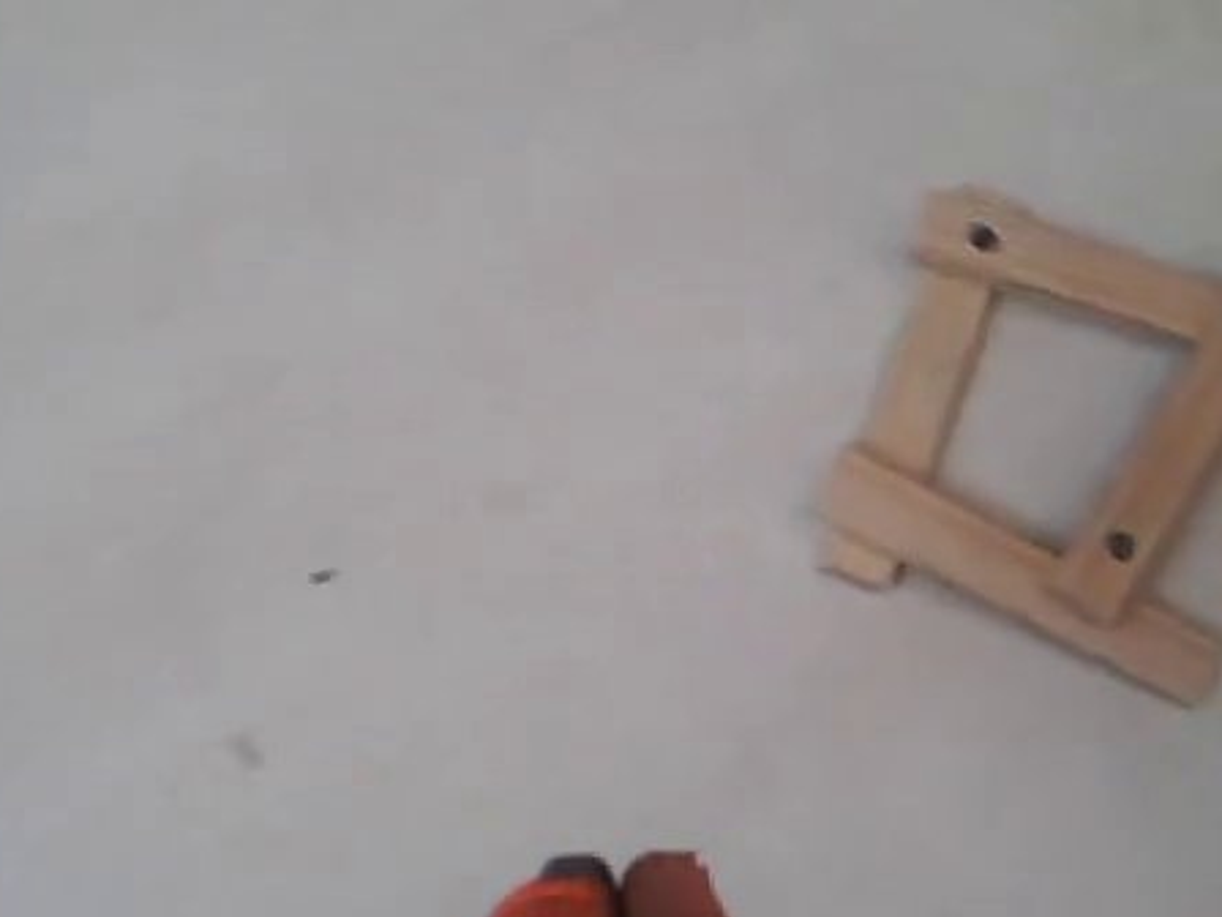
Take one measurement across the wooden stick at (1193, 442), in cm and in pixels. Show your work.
Real size ≈ 1.8 cm
Endpoints: (1156, 418), (1218, 458)
Size in the image = sqrt((1218 - 1156)^2 + (458 - 418)^2) = 74 px
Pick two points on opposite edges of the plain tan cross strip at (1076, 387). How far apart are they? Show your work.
Real size ≈ 10.1 cm
Endpoints: (1014, 614), (1115, 245)
Size in the image = sqrt((1115 - 1014)^2 + (614 - 245)^2) = 383 px
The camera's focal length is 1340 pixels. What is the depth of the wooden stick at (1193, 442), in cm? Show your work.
Distance = focal length * real size / size in the image = 1340 * 1.8 / 74 = 32.6 cm
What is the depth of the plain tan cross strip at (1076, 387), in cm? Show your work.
Distance = focal length * real size / size in the image = 1340 * 10.1 / 383 = 35.3 cm
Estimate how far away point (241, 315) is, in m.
0.339
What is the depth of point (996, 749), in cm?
33.1
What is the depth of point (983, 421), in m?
0.344
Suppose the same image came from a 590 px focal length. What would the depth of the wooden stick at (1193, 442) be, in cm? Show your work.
Distance = focal length * real size / size in the image = 590 * 1.8 / 74 = 14.4 cm
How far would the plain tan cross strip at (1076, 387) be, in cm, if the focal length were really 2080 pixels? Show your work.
Distance = focal length * real size / size in the image = 2080 * 10.1 / 383 = 54.9 cm
